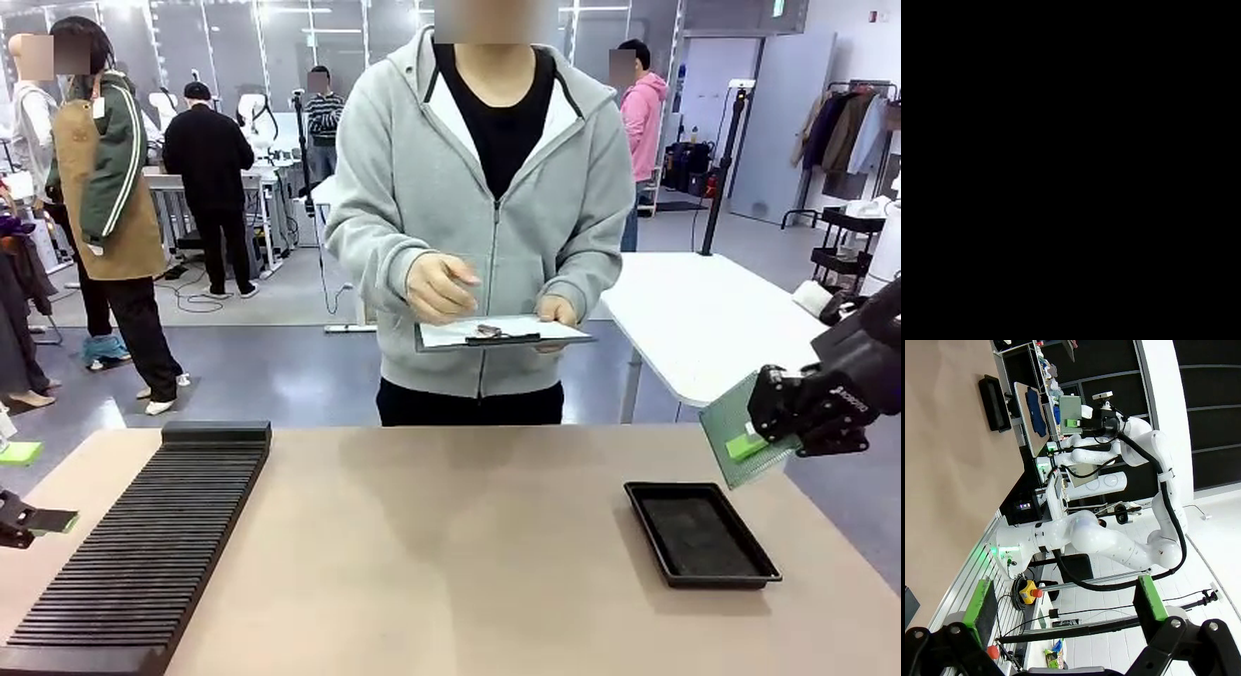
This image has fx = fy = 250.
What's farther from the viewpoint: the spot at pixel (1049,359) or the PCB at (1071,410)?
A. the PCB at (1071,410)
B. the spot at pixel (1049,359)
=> B
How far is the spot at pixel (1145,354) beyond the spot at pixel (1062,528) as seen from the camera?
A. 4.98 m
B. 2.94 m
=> B
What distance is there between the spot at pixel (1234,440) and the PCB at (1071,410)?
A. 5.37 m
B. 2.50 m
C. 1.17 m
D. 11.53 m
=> A
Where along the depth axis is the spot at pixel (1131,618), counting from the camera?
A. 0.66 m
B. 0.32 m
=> A
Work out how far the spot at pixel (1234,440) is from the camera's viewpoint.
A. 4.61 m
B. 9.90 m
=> A
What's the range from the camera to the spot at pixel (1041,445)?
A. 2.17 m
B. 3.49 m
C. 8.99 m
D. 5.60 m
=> A
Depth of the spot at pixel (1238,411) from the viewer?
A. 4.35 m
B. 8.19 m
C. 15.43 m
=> A
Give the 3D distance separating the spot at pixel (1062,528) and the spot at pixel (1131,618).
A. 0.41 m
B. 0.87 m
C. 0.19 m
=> A
